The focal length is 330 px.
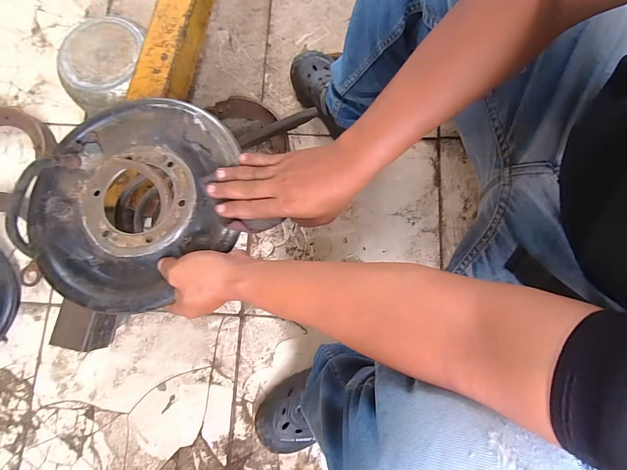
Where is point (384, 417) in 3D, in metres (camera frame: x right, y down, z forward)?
(0.050, 0.127, 0.228)

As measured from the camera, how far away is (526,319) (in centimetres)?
20.0

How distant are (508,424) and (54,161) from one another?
19.79 inches

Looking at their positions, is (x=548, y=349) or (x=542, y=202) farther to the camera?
(x=542, y=202)

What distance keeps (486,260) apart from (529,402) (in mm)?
159

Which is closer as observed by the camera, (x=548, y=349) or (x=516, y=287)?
(x=548, y=349)

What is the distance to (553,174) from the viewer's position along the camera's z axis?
32.8 centimetres

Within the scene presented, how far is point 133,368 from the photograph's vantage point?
648 millimetres

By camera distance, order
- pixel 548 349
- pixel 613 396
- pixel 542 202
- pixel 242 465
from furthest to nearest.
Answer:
pixel 242 465
pixel 542 202
pixel 548 349
pixel 613 396

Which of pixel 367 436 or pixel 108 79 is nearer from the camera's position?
pixel 367 436

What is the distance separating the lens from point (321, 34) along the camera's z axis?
2.592 feet

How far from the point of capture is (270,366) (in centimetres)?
64.8

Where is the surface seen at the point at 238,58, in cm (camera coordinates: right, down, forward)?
(-18.0, -42.2, 78.2)

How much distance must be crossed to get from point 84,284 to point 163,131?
0.686 feet

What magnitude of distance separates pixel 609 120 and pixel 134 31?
77.0 cm

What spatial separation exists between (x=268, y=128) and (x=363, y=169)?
0.41 m

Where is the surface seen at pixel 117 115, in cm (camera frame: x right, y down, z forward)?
(-25.6, -15.6, 42.8)

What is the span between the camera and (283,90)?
76.1 cm

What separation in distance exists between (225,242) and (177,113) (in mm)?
189

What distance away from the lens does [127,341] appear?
2.157 feet

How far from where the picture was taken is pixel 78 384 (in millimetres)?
643

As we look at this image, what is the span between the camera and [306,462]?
61.4cm

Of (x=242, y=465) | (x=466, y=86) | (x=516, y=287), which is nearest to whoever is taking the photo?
(x=516, y=287)
